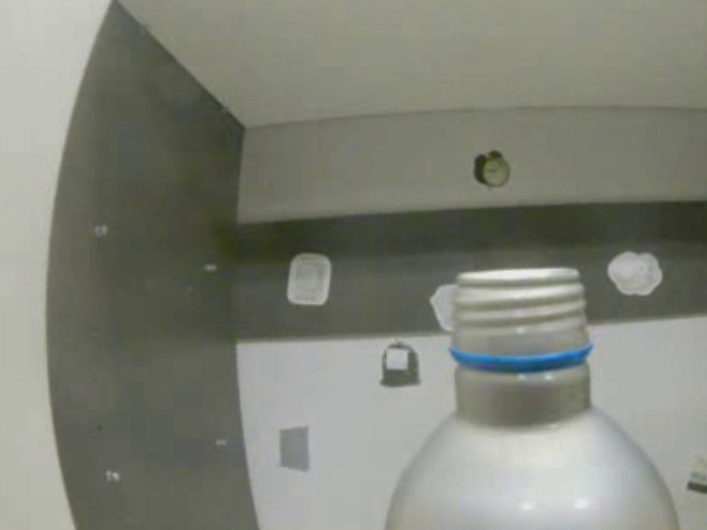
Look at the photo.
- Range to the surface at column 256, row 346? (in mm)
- Estimated at 496 millimetres.
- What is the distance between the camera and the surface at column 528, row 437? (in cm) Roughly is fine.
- I'd estimate 10 centimetres.
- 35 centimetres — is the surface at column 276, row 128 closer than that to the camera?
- no
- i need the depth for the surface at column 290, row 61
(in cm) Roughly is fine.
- 42 centimetres.
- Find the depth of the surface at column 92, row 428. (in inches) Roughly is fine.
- It's roughly 11 inches from the lens.
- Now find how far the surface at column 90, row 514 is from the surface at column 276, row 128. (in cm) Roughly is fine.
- My estimate is 40 centimetres.
